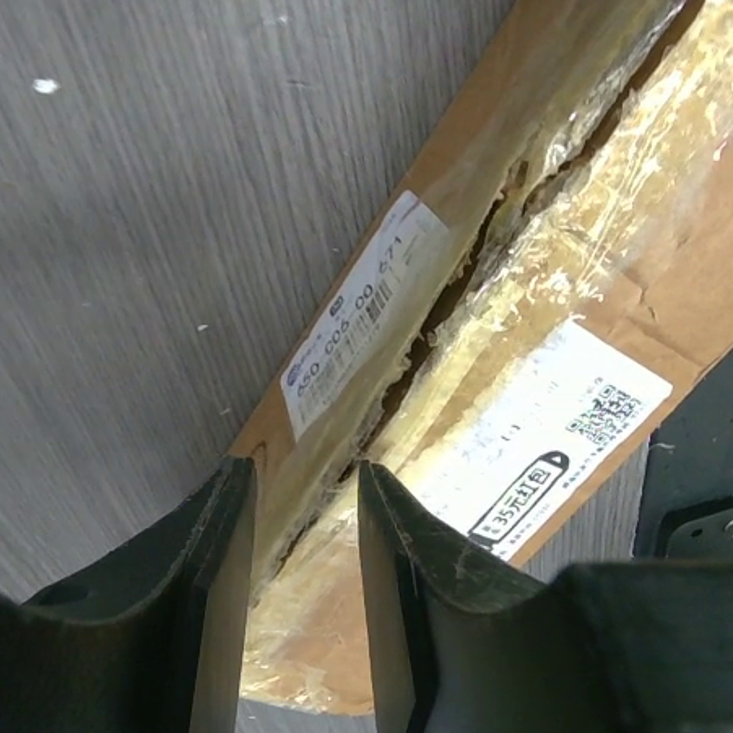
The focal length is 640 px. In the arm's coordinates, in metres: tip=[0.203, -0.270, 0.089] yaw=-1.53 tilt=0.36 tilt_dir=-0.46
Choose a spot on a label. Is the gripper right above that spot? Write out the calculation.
Label: at (351, 325)
Spot straight below the gripper: (265, 326)
Error right in the picture: about 0.022 m
Error up in the picture: about 0.015 m
Picture right, in the arm's axes = (cos(yaw), sin(yaw)) = (cos(-1.53), sin(-1.53)) = (0.041, -0.999)
Picture up, in the arm's axes = (-sin(yaw), cos(yaw)) = (0.999, 0.041)
Move = error right * picture right + error up * picture up = 0.022 * (0.041, -0.999) + 0.015 * (0.999, 0.041) = (0.016, -0.021) m
Goal = tip + move = (0.203, -0.270) + (0.016, -0.021) = (0.219, -0.291) m
Length of the move = sqrt(0.016^2 + (-0.021)^2) = 0.026 m
Lined up (within 0.02 m)? 0.026 >= 0.02, so no
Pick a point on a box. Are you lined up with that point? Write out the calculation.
Box: at (621, 190)
Spot straight below the gripper: (265, 326)
Error right in the picture: about 0.066 m
Error up in the picture: about 0.062 m
Picture right, in the arm's axes = (cos(yaw), sin(yaw)) = (cos(-1.53), sin(-1.53)) = (0.041, -0.999)
Picture up, in the arm's axes = (-sin(yaw), cos(yaw)) = (0.999, 0.041)
Move = error right * picture right + error up * picture up = 0.066 * (0.041, -0.999) + 0.062 * (0.999, 0.041) = (0.065, -0.063) m
Goal = tip + move = (0.203, -0.270) + (0.065, -0.063) = (0.268, -0.333) m
Length of the move = sqrt(0.065^2 + (-0.063)^2) = 0.091 m
Lined up (within 0.02 m)? 0.091 >= 0.02, so no
